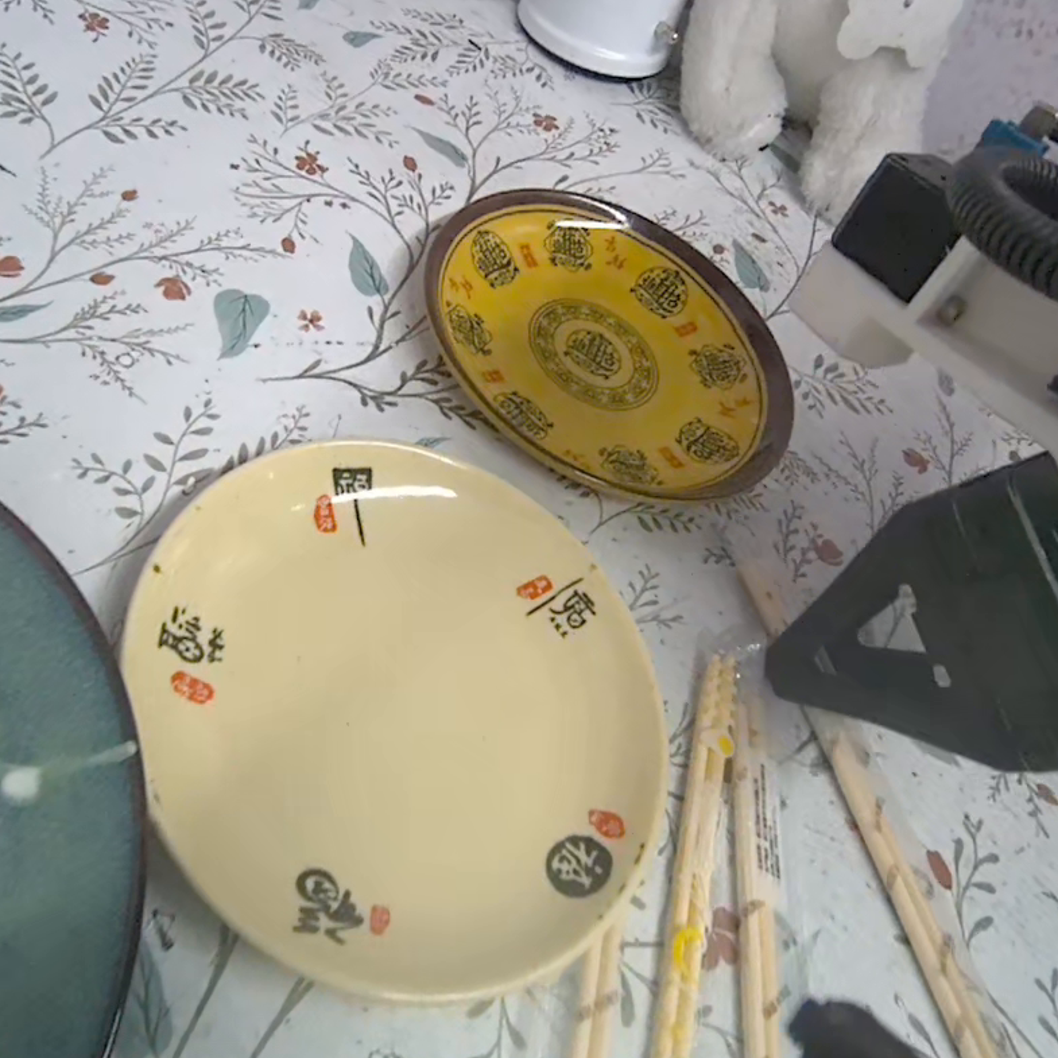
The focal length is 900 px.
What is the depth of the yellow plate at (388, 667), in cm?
23.2
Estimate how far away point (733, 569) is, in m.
0.311
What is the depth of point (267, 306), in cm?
32.3
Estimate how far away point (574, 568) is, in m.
0.272
